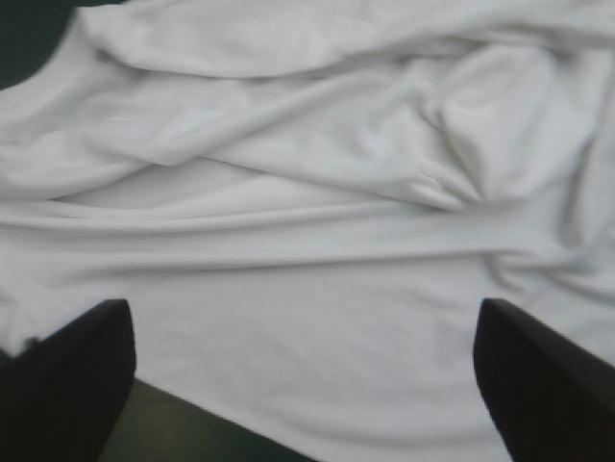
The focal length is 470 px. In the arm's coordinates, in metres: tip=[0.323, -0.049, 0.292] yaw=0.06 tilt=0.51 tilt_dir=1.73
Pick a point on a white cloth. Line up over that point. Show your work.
White cloth: at (304, 183)
Where the gripper would land: (324, 296)
Error right in the image ≈ -0.010 m
Error up in the image ≈ 0.078 m
Image right, in the arm's axes = (cos(yaw), sin(yaw)) = (cos(0.06), sin(0.06)) = (0.998, 0.060)
Image up, in the arm's axes = (-sin(yaw), cos(yaw)) = (-0.060, 0.998)
Move = error right · image right + error up · image up = -0.010 · (0.998, 0.060) + 0.078 · (-0.060, 0.998) = (-0.015, 0.077) m
Target = tip + move = (0.323, -0.049) + (-0.015, 0.077) = (0.308, 0.028) m
Length of the move = √((-0.015)² + 0.077²) = 0.078 m
Lined up already (within 0.02 m)? 0.078 ≥ 0.02, so no
